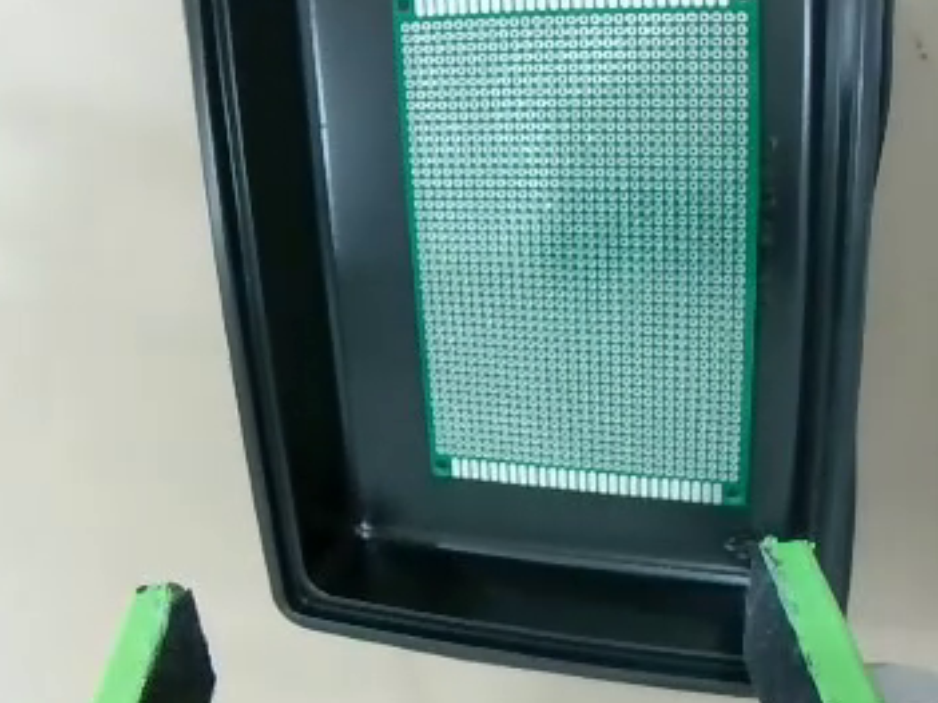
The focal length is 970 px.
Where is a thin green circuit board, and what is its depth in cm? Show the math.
Location: (578, 113)
Edges: (412, 240), (754, 240)
Size in the image = 754 − 412 = 342 px
Physical size ≈ 7.8 cm
Depth = focal length × physical size / size in the image = 970 × 7.8 / 342 = 22.1 cm
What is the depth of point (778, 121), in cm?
18.9
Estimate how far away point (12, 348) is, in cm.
27.8
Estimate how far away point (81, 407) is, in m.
0.28
